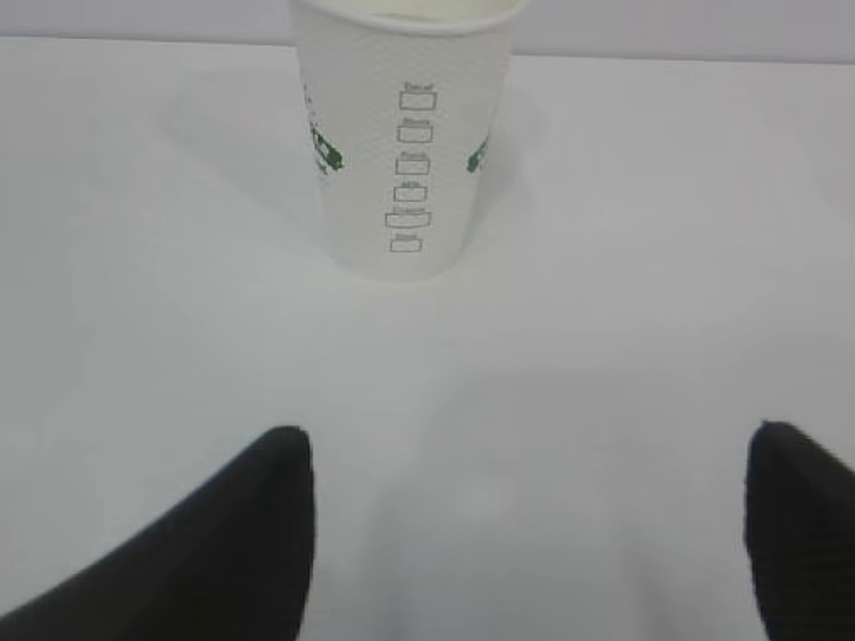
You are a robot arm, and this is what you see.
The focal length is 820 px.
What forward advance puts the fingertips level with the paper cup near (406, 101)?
Around 174 mm forward.

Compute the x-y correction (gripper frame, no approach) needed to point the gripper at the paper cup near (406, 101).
It's 41 mm left and 30 mm up in the gripper's frame.

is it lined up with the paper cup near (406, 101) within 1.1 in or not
Nope.

